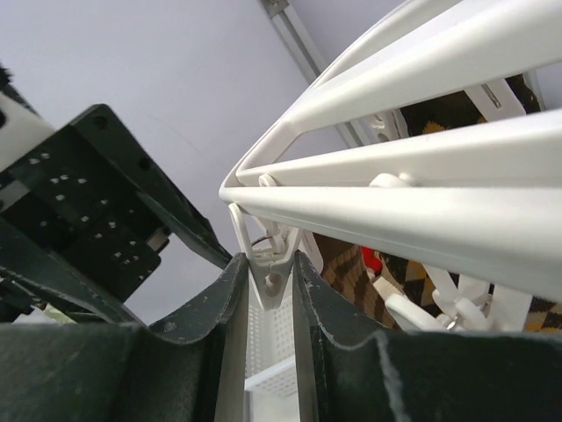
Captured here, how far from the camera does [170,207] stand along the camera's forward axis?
17.8cm

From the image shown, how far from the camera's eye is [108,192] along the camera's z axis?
0.185 metres

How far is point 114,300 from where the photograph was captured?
16.7 cm

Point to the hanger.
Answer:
[421,215]

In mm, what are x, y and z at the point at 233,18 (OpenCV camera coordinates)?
(-79, -316, 537)

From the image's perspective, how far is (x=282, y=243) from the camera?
0.149 meters

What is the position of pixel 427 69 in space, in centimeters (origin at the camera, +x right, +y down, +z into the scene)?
(3.7, -3.7, 8.6)

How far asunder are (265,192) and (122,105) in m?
0.558

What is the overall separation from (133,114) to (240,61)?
0.210 meters

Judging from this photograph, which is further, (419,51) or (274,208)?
(274,208)

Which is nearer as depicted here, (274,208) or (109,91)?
(274,208)

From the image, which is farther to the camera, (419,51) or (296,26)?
(296,26)

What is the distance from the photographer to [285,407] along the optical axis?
1.632 feet

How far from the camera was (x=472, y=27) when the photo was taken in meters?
0.076

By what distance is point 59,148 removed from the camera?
6.95 inches

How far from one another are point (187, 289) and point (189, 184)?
1.953 feet

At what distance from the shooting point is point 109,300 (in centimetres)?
16.4

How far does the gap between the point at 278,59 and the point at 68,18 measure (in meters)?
0.334
